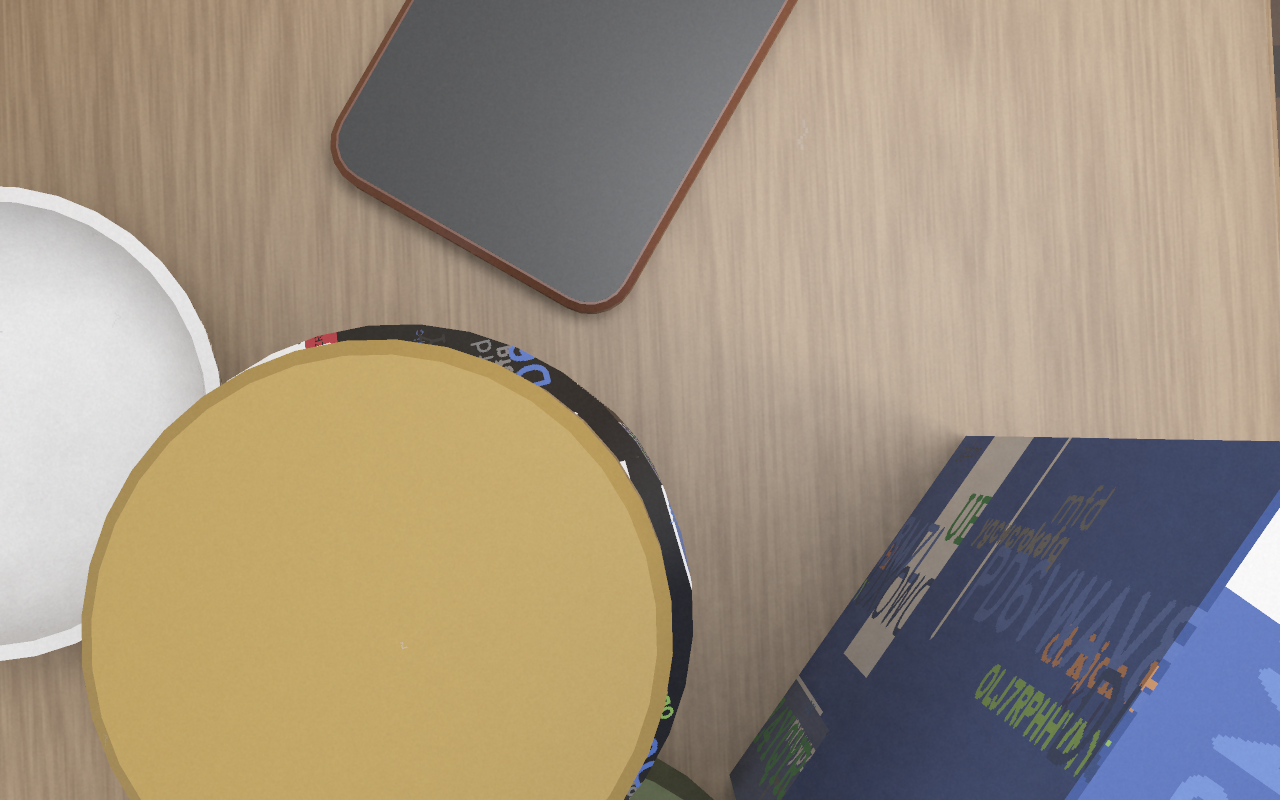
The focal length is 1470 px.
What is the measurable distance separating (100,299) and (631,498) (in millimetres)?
175

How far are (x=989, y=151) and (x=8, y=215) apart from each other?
20.6 cm

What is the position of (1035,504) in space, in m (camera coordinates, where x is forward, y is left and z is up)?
(0.234, -0.063, -0.017)

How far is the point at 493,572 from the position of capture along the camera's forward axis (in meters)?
0.18

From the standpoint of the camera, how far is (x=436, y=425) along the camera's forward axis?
7.16 inches

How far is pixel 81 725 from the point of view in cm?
31.7

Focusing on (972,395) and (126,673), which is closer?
(126,673)

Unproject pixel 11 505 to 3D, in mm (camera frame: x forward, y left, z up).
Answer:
(314, 134, -23)

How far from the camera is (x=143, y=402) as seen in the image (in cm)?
31.4

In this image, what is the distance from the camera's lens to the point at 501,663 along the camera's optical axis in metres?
0.18

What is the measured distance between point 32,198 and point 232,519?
0.14 metres

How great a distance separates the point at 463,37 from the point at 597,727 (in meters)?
0.18

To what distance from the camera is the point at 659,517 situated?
200 millimetres

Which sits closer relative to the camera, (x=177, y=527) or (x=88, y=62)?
(x=177, y=527)

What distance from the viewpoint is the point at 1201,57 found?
32.0cm

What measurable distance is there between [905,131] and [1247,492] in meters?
0.17

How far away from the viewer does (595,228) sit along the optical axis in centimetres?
31.1

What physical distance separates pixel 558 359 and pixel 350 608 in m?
0.14

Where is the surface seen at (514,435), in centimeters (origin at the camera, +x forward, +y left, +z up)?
(18.2, 1.6, -0.4)

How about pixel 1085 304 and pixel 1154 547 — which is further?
pixel 1085 304

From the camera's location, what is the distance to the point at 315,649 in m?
0.18
